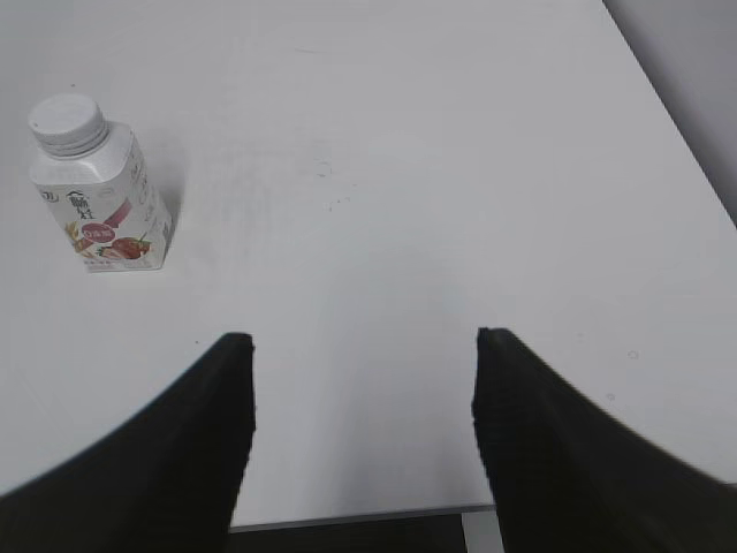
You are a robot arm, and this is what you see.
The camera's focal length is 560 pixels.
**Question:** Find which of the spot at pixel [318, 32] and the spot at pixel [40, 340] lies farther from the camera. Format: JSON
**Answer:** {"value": "spot at pixel [318, 32]"}

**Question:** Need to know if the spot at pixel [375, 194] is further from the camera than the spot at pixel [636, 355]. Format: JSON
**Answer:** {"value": true}

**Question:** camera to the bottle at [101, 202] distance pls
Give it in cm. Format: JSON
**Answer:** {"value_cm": 36.1}

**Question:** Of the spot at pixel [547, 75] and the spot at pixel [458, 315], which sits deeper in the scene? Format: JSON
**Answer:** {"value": "spot at pixel [547, 75]"}

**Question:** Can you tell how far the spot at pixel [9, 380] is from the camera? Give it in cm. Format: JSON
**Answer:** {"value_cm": 37.3}

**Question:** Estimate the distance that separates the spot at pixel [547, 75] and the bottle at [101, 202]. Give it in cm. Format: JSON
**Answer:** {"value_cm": 43.7}

